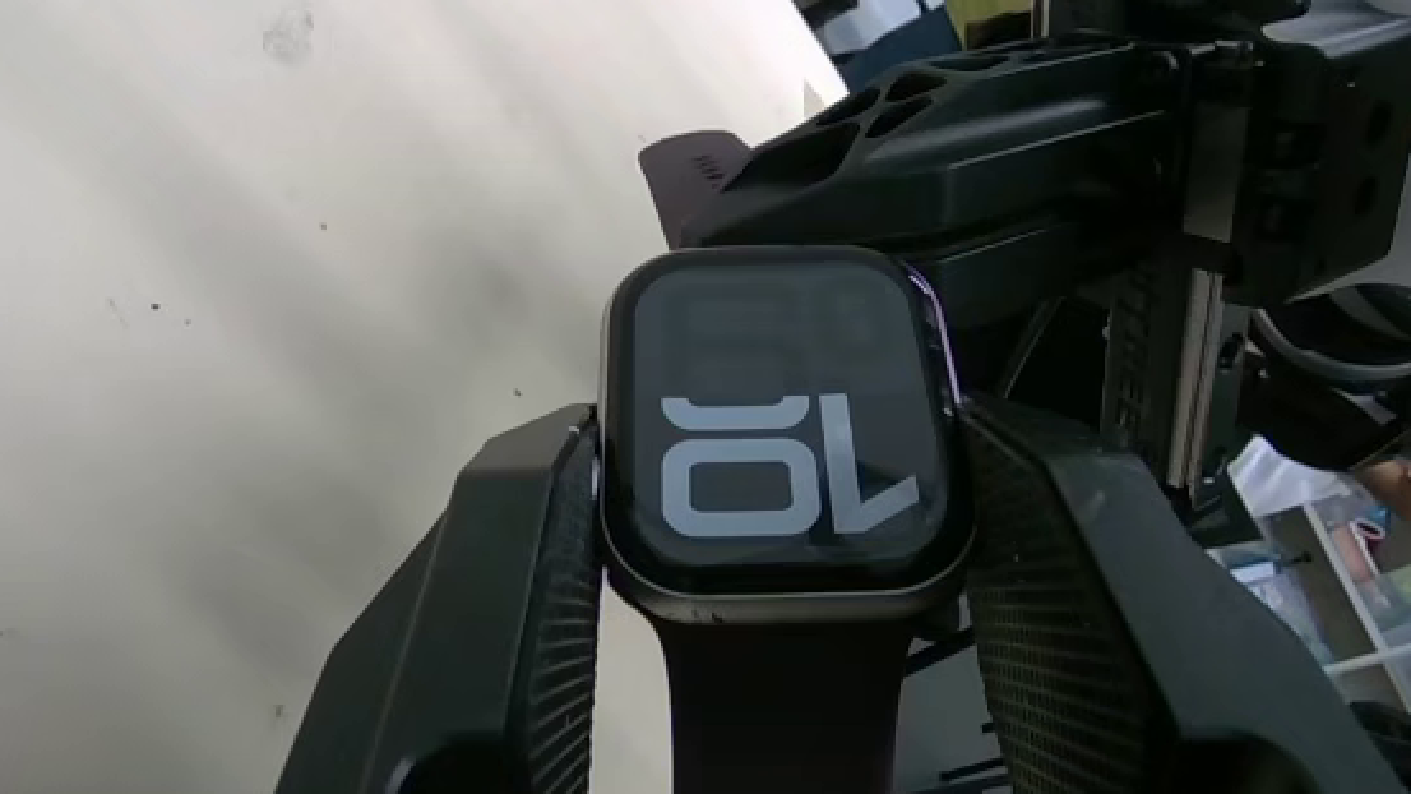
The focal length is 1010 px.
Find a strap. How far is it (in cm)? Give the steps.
Location: (784, 708)
Edge pixels: (674, 786), (889, 786)
Size in the image = 889 − 674 = 215 px
Physical size ≈ 2.0 cm
Distance = focal length × physical size ÷ size in the image = 1010 × 2.0 ÷ 215 = 9.4 cm
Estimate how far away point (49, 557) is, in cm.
12.1
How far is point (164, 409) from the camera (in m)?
0.14
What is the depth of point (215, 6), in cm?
18.6
